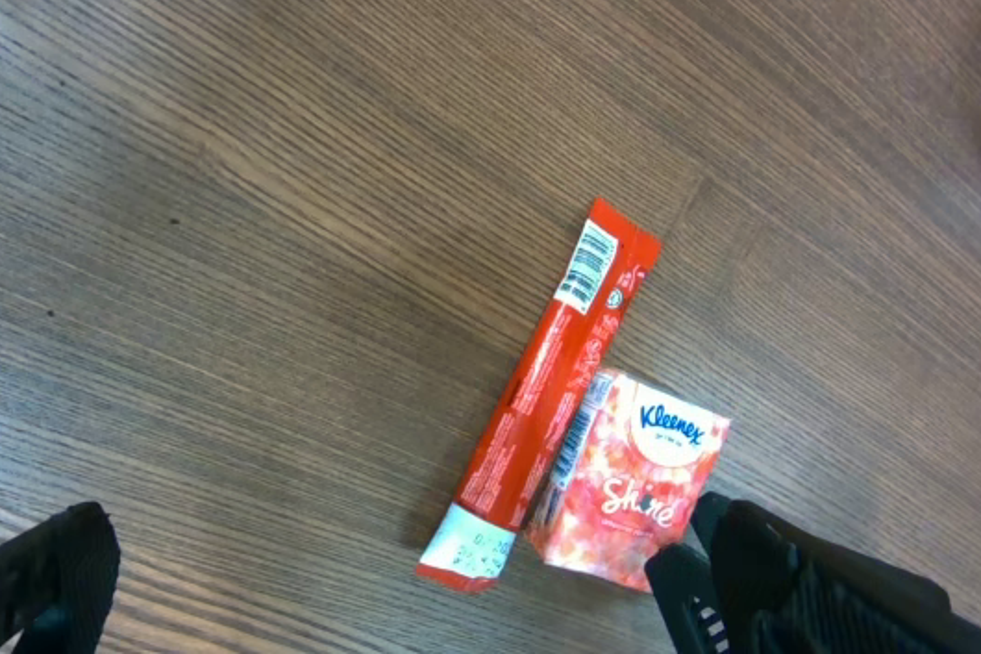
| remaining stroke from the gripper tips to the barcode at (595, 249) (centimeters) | 14.3 |
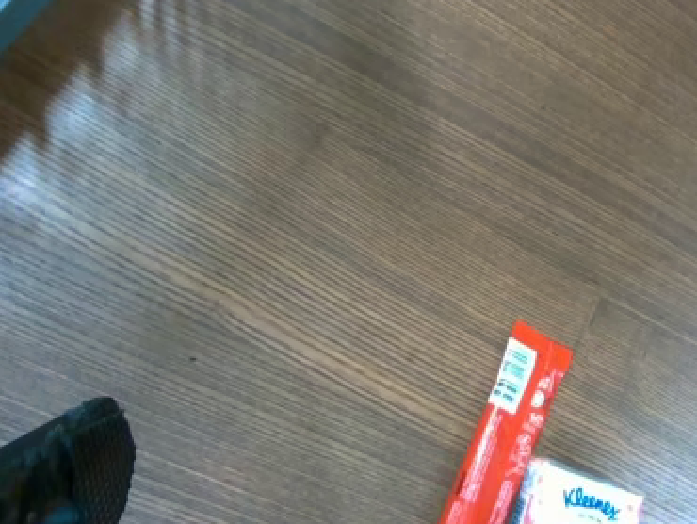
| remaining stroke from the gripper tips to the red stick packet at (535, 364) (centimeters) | 16.8 |
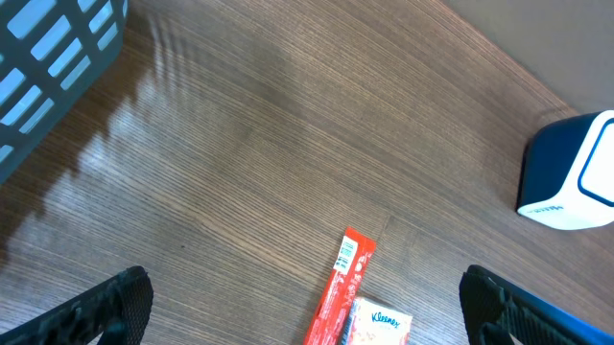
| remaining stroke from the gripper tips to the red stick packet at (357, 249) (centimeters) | 16.6 |
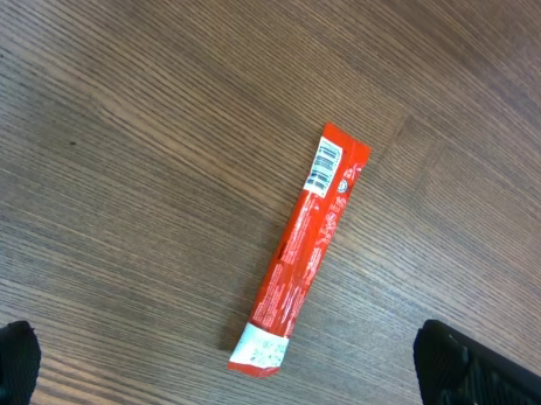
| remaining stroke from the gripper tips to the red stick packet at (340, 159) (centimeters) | 14.7 |
